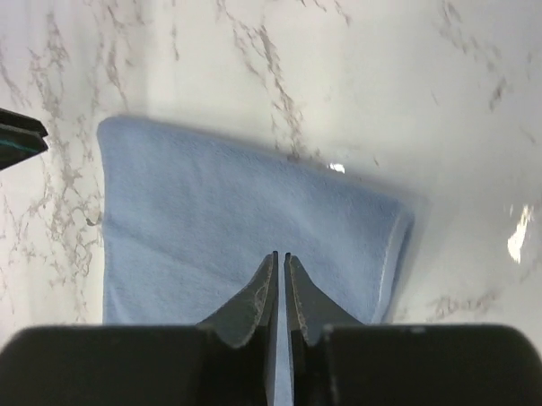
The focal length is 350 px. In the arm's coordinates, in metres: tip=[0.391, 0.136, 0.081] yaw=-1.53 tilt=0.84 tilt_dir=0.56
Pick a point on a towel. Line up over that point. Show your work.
Towel: pixel (200, 205)
Where the gripper would land: (339, 233)
Offset right in the image ≈ -0.109 m
Offset up in the image ≈ 0.009 m
Image right, in the arm's axes = (cos(yaw), sin(yaw)) = (cos(-1.53), sin(-1.53)) = (0.041, -0.999)
Image up, in the arm's axes = (-sin(yaw), cos(yaw)) = (0.999, 0.041)
Move = offset right × image right + offset up × image up = -0.109 × (0.041, -0.999) + 0.009 × (0.999, 0.041) = (0.005, 0.109) m
Target = tip + move = (0.391, 0.136) + (0.005, 0.109) = (0.396, 0.245) m
Length of the move = √(0.005² + 0.109²) = 0.109 m
Lined up before the move (within 0.02 m)? 0.109 ≥ 0.02, so no
